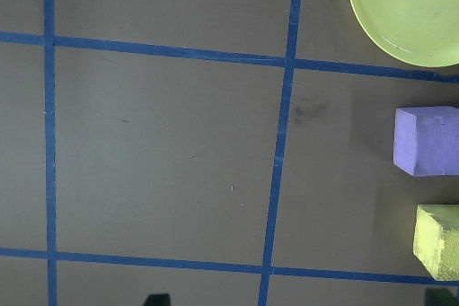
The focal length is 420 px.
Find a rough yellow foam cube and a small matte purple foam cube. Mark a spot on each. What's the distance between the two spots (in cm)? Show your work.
Rough yellow foam cube: at (455, 239), depth ≈ 41.7 cm
Small matte purple foam cube: at (434, 138), depth ≈ 39.5 cm
Difference across the image ≈ 10.5 cm
Depth difference = 41.7 - 39.5 = 2.2 cm
Straight-line distance = sqrt(difference across the image^2 + depth difference^2) = sqrt(10.5^2 + 2.2^2) = 10.7 cm
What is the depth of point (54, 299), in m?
0.48
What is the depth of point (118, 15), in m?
0.41
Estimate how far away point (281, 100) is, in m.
0.44
